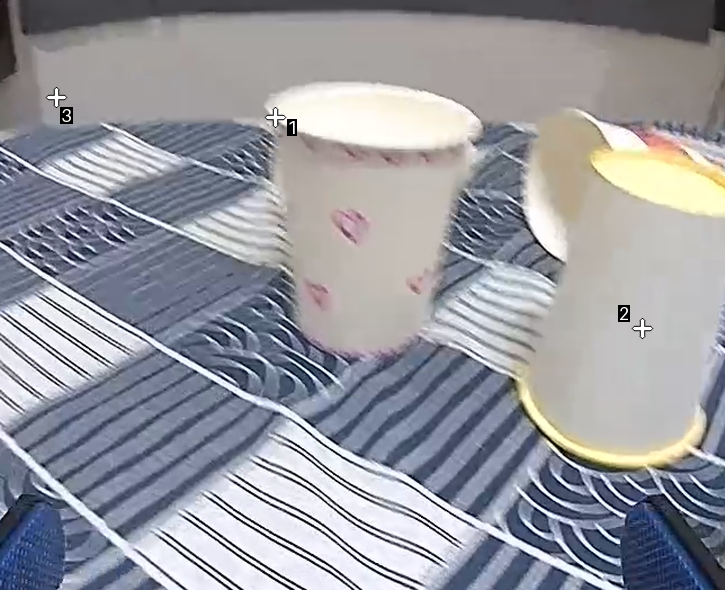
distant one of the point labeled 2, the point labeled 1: The point labeled 1.
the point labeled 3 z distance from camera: 1.034m.
